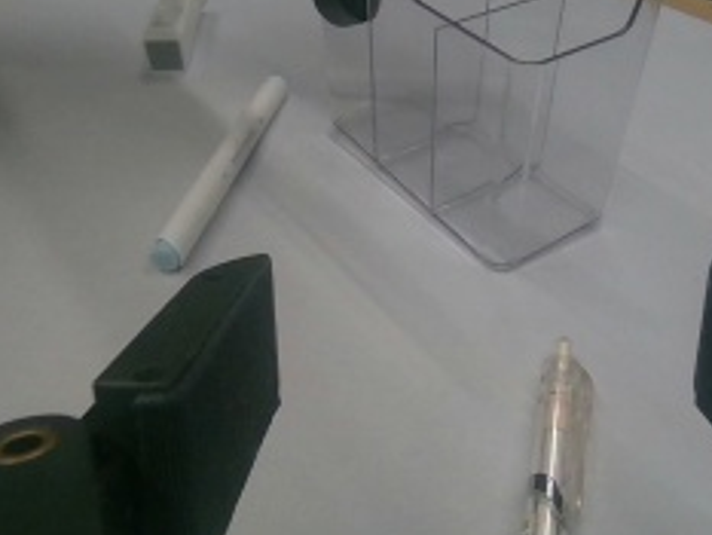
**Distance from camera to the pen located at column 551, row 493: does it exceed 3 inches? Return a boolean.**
true

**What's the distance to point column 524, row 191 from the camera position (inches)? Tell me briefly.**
About 9.0 inches.

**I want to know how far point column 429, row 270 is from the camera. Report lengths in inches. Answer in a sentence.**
The camera is 9.8 inches from point column 429, row 270.

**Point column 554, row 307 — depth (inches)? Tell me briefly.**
Close to 9.2 inches.

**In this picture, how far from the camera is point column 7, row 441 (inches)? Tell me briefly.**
Somewhere near 2.7 inches.

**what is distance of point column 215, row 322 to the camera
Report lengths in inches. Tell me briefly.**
3.1 inches, roughly.

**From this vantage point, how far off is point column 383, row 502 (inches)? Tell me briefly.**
About 7.1 inches.

